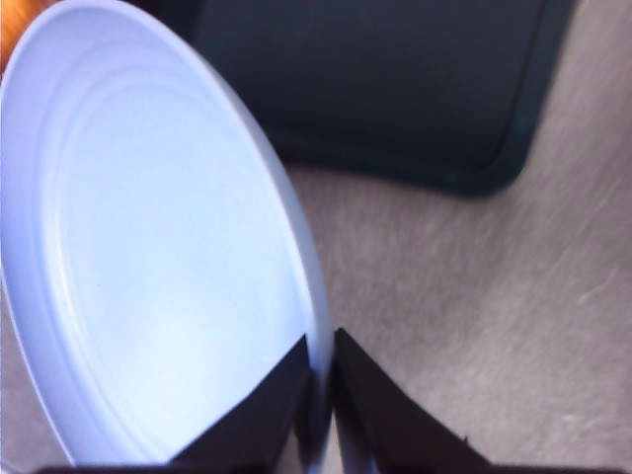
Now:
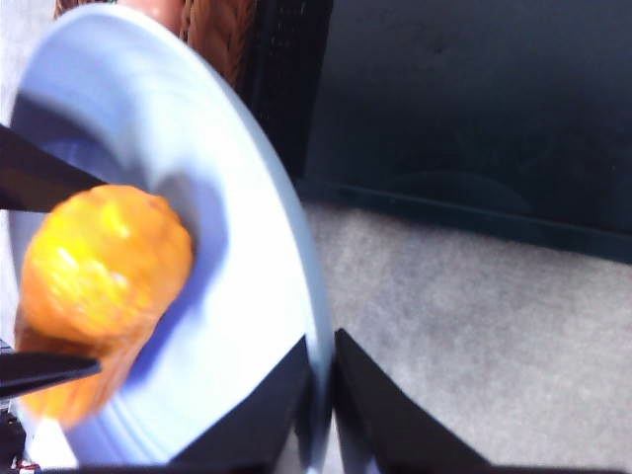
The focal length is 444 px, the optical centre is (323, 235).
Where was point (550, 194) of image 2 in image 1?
[389, 141]
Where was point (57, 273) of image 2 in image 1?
out of view
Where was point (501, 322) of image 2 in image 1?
[346, 239]
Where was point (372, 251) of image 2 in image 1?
hidden
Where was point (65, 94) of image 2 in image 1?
out of view
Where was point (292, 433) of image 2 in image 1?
on the gripper
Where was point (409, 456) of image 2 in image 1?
on the gripper
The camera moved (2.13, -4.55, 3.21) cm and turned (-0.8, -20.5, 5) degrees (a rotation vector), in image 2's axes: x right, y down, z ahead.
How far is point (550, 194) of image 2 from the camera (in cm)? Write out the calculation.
Same point in image 1: (389, 141)
Lens distortion: small
Corrected for the turn = (389, 141) rotated by (0.8, 20.5, -5) degrees = (558, 108)
Parallax in y = 108 - 194 = -86 px
Pixels from centre = 108 - 235 = -127 px
Depth = (focal length * move down - pixels from centre * move ahead) / parallax = (444 * (-4.55) - (-127) * 3.21) / (-86) = (-2020.2 - (-407.67)) / (-86) = -1612.53 / (-86) = 18.8 cm
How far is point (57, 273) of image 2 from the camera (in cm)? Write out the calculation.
Same point in image 1: out of view, so can't triangulate
Estimated depth: about 12.9 cm
